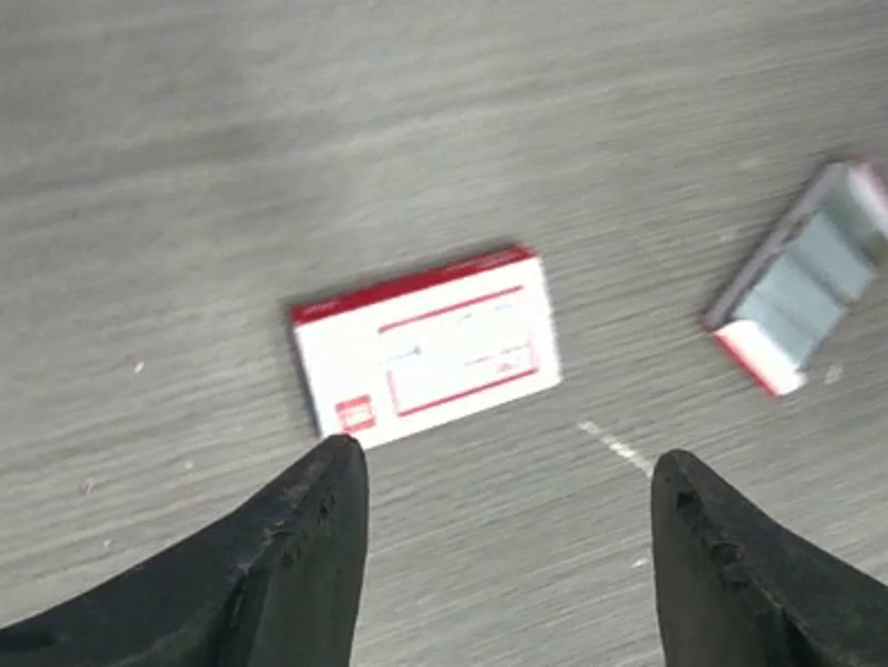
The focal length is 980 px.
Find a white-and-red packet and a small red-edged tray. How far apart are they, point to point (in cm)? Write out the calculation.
White-and-red packet: at (427, 341), depth ~ 25.9 cm
Small red-edged tray: at (810, 276), depth ~ 30.8 cm
Gap across the image ~ 11.9 cm
Depth gap = 30.8 - 25.9 = 4.9 cm
Total distance = sqrt(gap across the image**2 + depth gap**2) = sqrt(11.9**2 + 4.9**2) = 12.9 cm
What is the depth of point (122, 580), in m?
0.090
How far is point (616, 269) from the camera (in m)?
0.290
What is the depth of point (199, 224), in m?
0.239
